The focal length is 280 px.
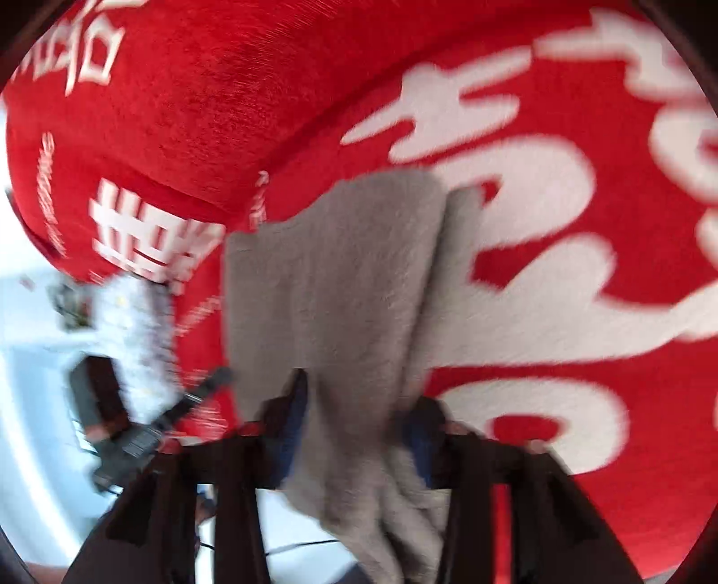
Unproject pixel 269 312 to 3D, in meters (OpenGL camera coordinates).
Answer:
(-0.068, -0.006, -0.216)

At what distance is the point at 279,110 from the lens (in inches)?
9.12

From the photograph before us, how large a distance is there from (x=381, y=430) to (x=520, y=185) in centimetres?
15.4

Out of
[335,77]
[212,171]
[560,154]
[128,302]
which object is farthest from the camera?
[128,302]

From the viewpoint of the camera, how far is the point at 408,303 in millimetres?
114

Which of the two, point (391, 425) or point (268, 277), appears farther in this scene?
point (268, 277)

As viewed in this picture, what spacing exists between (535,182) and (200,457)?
0.669 feet

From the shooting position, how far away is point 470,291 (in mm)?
153

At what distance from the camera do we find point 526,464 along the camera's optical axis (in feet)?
0.201

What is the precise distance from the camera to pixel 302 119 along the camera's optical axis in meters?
0.257

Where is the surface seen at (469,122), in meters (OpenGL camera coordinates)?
(0.081, 0.128, -0.149)

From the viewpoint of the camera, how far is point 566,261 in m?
0.113

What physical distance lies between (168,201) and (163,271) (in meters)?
0.295

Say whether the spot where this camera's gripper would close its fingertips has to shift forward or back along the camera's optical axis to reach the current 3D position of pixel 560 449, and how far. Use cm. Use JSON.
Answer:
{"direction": "back", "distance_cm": 2.2}

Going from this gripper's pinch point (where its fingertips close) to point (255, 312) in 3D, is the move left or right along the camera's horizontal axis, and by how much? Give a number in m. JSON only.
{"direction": "left", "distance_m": 0.087}

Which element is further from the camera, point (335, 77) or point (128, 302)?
point (128, 302)

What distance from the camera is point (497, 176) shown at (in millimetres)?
139

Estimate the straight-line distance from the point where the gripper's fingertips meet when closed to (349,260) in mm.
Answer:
61

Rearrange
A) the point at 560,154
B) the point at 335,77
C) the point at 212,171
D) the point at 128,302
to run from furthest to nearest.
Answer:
the point at 128,302 → the point at 212,171 → the point at 335,77 → the point at 560,154

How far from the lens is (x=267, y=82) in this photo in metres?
0.184

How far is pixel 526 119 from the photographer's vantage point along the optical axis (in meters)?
0.120

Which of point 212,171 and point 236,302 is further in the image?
point 212,171

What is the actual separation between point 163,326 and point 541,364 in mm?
850

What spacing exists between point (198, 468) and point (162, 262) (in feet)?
2.193

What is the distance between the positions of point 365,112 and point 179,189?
329 millimetres

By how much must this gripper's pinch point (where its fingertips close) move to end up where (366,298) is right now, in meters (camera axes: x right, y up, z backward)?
(0.005, 0.040, 0.000)

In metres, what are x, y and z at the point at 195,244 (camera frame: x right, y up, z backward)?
(-0.361, 0.140, -0.548)
